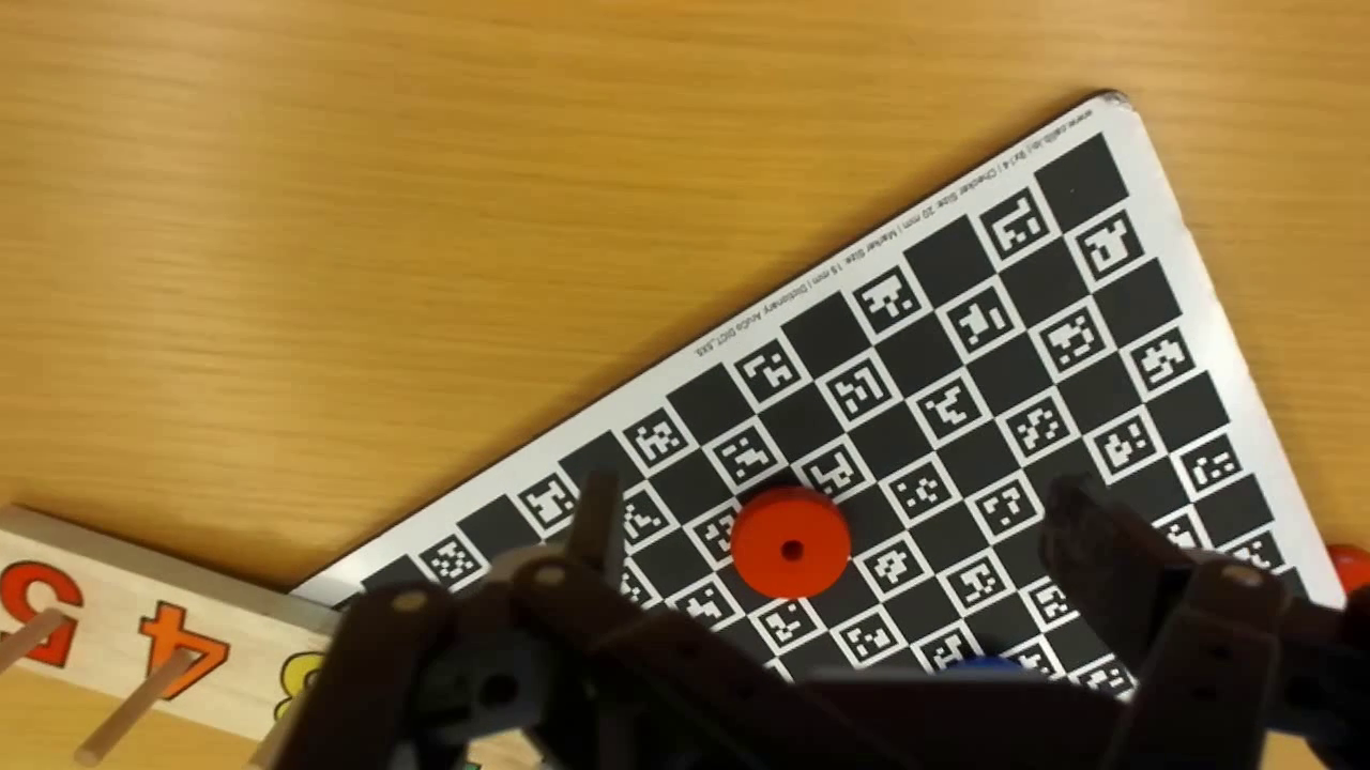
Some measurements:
What's the distance from my viewpoint to the orange token at pixel [792, 538]? Use centimeters. Round it. Approximately 24 cm.
2 cm wide hole, the orange token at pixel [792, 538] pass or not
Reply YES or NO. NO.
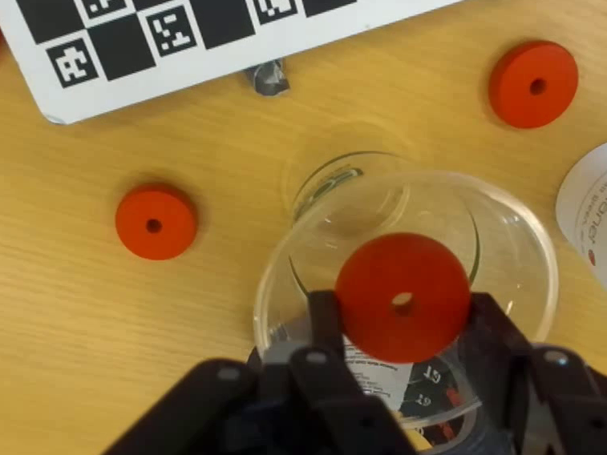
What's the distance from my viewpoint to the black-and-white checkered board at pixel [127, 29]? Use centimeters. Round it. Approximately 22 cm.
